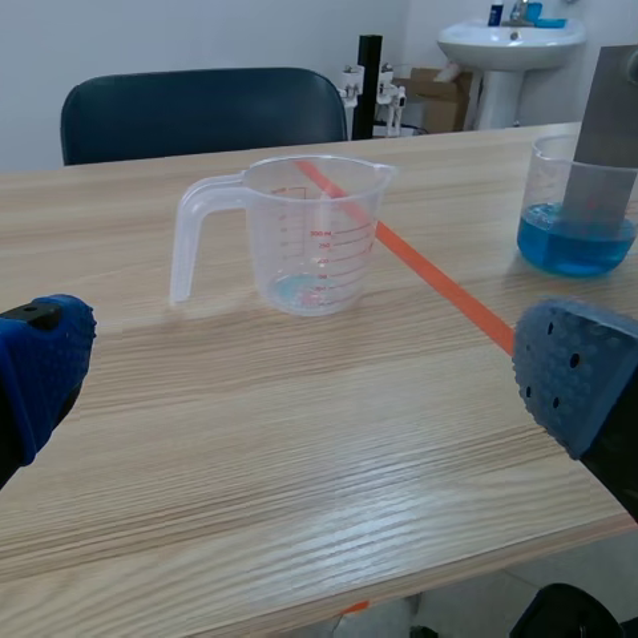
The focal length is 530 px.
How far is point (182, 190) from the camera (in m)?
0.562
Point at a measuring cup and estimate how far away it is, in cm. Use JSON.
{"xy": [310, 205], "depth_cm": 28.7}
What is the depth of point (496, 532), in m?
0.212
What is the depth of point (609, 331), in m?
0.082
